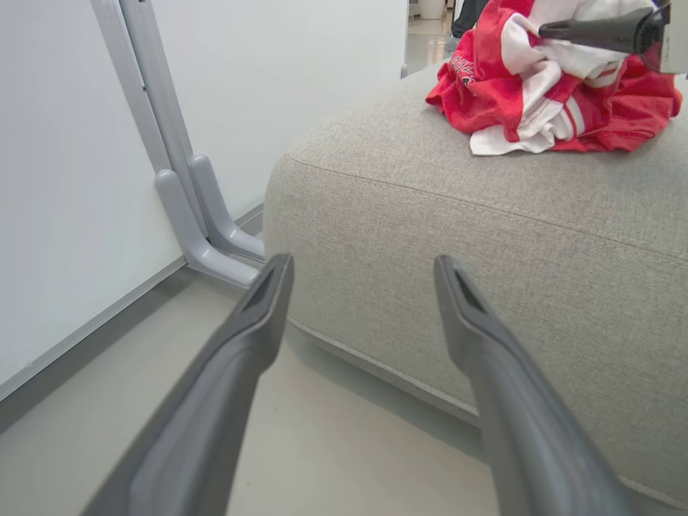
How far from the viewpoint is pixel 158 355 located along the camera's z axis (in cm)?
56.2

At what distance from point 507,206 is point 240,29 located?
587mm

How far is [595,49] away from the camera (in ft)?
0.800

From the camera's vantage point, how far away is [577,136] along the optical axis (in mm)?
279

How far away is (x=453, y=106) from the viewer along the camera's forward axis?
33.2 centimetres

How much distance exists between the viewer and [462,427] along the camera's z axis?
0.454m

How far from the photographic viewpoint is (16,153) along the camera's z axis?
1.292 feet

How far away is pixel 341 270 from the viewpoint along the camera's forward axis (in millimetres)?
349

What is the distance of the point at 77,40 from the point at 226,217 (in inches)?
13.38

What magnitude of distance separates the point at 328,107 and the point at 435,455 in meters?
0.809

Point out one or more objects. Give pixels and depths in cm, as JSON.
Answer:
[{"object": "grey seat", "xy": [539, 236], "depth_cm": 25.3}]

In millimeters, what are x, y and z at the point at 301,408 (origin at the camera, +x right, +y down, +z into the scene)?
(-58, 207, 487)

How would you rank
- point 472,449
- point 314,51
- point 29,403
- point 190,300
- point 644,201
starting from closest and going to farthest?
point 644,201, point 472,449, point 29,403, point 190,300, point 314,51

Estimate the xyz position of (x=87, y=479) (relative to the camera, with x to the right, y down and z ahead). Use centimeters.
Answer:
(-31.2, 27.0, 42.4)

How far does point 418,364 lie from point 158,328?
0.461m

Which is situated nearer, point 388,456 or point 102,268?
point 388,456

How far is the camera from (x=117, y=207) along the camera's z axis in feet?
1.692

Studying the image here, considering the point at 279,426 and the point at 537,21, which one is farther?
the point at 279,426
